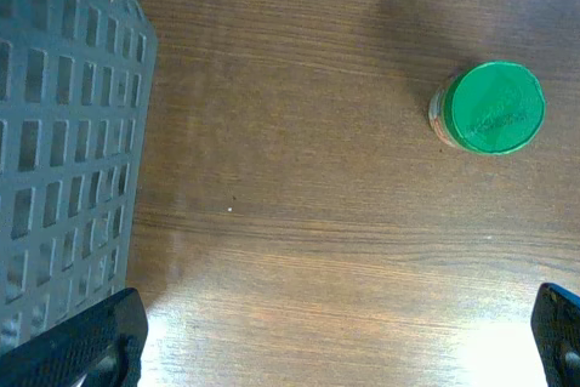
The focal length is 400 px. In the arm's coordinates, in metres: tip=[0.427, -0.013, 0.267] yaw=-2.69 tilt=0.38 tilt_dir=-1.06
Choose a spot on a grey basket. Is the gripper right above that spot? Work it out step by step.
Grey basket: at (56, 41)
Spot straight below the gripper: (348, 183)
Offset right in the picture ≈ -0.162 m
Offset up in the picture ≈ 0.093 m
Picture right, in the arm's axes = (cos(yaw), sin(yaw)) = (cos(-2.69), sin(-2.69)) = (-0.900, -0.436)
Picture up, in the arm's axes = (-sin(yaw), cos(yaw)) = (0.436, -0.900)
Move = offset right × picture right + offset up × picture up = -0.162 × (-0.900, -0.436) + 0.093 × (0.436, -0.900) = (0.186, -0.013) m
New position = tip + move = (0.427, -0.013) + (0.186, -0.013) = (0.613, -0.026) m
Distance to move = √(0.186² + (-0.013)²) = 0.186 m
Lined up (within 0.02 m)? 0.186 ≥ 0.02, so no
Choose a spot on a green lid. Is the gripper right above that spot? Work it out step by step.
Green lid: at (495, 102)
Spot straight below the gripper: (348, 183)
Offset right in the picture ≈ 0.103 m
Offset up in the picture ≈ 0.068 m
Picture right, in the arm's axes = (cos(yaw), sin(yaw)) = (cos(-2.69), sin(-2.69)) = (-0.900, -0.436)
Picture up, in the arm's axes = (-sin(yaw), cos(yaw)) = (0.436, -0.900)
Move = offset right × picture right + offset up × picture up = 0.103 × (-0.900, -0.436) + 0.068 × (0.436, -0.900) = (-0.063, -0.106) m
New position = tip + move = (0.427, -0.013) + (-0.063, -0.106) = (0.364, -0.119) m
Distance to move = √((-0.063)² + (-0.106)²) = 0.123 m
Lined up (within 0.02 m)? 0.123 ≥ 0.02, so no
